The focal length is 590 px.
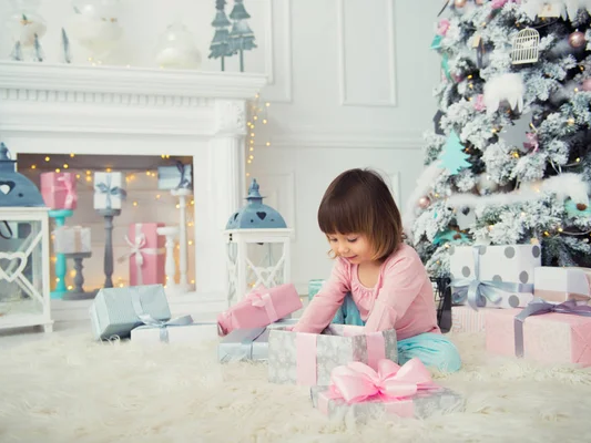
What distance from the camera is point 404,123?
3813 mm

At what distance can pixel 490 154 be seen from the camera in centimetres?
252

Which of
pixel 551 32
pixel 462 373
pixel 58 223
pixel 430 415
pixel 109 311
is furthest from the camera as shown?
pixel 58 223

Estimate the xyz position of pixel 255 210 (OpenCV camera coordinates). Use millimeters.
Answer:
(-162, -43, 2383)

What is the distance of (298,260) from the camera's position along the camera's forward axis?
11.8 feet

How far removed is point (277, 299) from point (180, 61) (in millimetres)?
1657

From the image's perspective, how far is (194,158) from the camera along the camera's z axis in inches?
124

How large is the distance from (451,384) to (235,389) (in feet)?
1.54

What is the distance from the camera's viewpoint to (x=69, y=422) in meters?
1.07

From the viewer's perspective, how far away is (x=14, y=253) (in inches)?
88.2

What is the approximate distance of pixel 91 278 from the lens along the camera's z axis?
298 cm

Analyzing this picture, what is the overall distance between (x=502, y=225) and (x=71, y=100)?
2131 mm

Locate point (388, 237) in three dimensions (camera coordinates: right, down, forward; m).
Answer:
(0.23, 0.04, 1.46)

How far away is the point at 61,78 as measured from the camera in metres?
2.84

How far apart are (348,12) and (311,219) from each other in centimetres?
135

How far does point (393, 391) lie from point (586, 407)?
38 centimetres

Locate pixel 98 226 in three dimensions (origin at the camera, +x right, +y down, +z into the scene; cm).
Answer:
(-102, 3, 302)

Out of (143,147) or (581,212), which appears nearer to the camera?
(581,212)

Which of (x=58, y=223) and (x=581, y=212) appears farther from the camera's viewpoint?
(x=58, y=223)

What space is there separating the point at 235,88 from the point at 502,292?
1766 mm

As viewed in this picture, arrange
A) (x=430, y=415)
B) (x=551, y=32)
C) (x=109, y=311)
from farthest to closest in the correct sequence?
(x=551, y=32) → (x=109, y=311) → (x=430, y=415)

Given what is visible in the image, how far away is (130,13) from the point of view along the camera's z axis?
3.33 m

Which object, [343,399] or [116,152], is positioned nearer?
[343,399]
